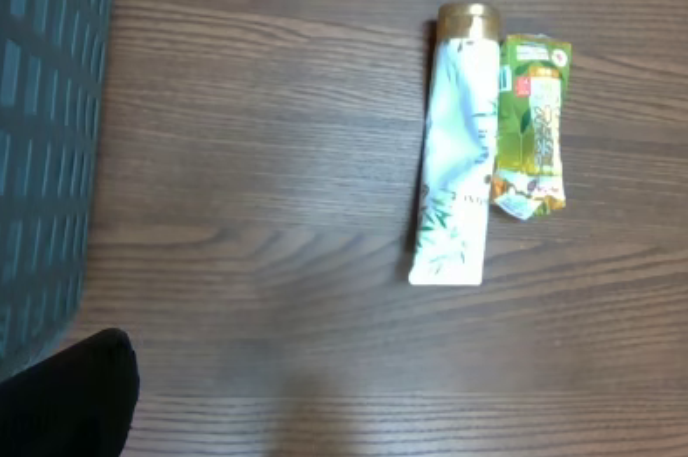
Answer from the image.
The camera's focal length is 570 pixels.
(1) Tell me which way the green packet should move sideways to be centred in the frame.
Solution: left
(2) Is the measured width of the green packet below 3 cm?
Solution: nope
